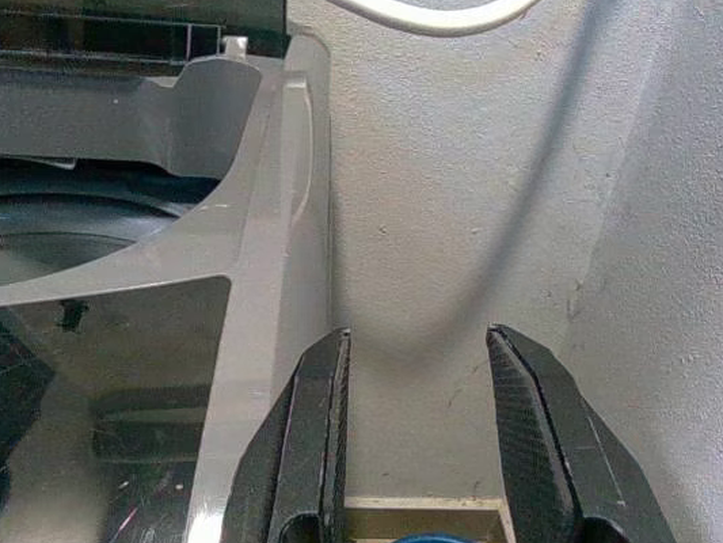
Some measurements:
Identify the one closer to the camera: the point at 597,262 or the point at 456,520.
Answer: the point at 597,262
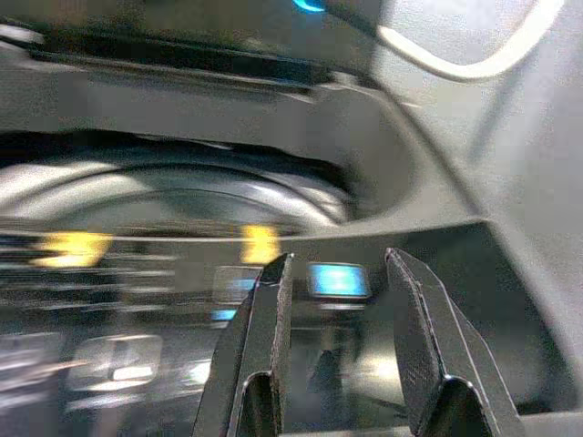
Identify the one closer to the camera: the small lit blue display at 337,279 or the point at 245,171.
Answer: the small lit blue display at 337,279
